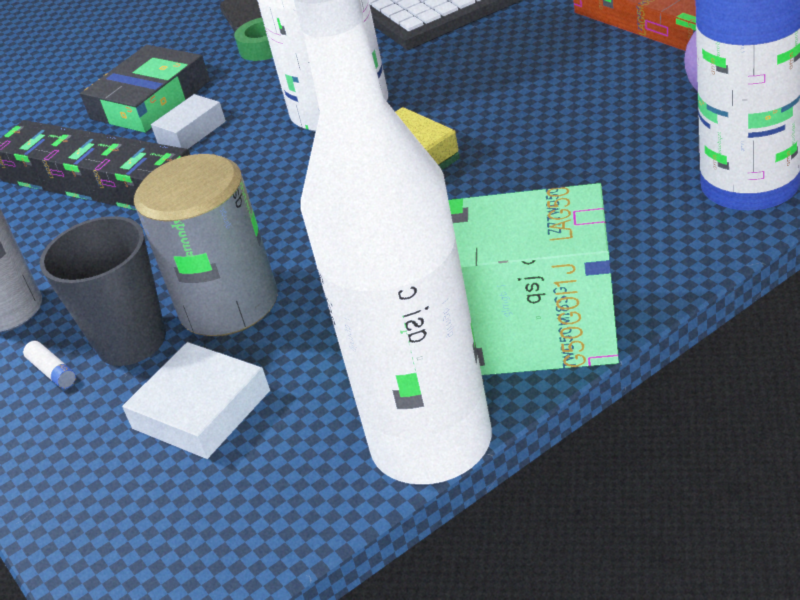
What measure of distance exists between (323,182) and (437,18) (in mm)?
577

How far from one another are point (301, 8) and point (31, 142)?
1.860 feet

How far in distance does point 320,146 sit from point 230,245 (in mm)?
229

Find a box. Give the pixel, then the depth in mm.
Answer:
(80, 162), 1013 mm

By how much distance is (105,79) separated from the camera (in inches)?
44.68

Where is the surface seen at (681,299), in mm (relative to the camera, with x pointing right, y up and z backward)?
(186, 0, -806)

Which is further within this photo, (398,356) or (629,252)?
(629,252)

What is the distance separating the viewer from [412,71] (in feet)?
3.617

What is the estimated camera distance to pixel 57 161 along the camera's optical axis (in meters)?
1.021

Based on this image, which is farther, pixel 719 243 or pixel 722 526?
pixel 722 526

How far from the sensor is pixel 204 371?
80.2 cm

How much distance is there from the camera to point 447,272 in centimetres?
64.3

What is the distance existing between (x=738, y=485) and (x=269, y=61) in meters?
0.777

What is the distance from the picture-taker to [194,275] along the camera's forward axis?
823mm

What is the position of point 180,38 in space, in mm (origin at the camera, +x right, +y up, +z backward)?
(-223, 265, -1240)

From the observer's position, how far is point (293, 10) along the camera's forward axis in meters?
0.969

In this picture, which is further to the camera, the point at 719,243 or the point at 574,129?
the point at 574,129

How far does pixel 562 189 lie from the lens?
76.8cm
